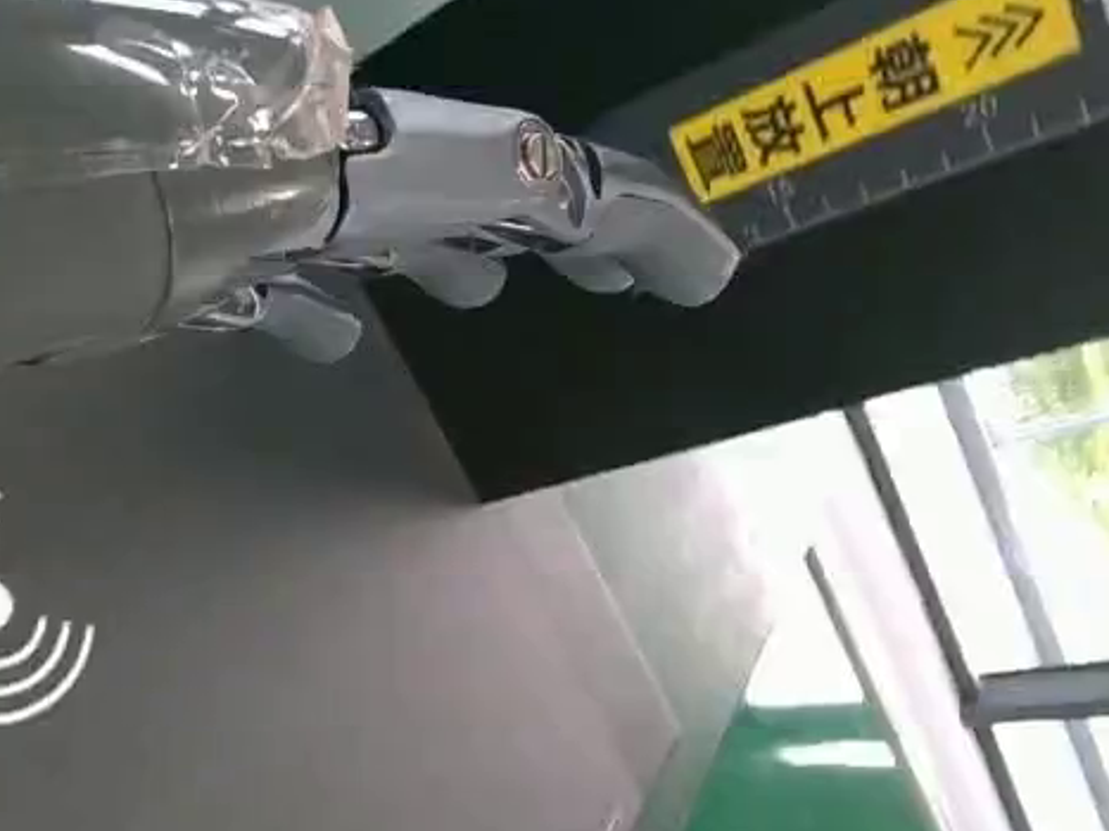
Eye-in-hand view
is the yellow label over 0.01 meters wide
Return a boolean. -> True
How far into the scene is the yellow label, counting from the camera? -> Approximately 0.216 meters.
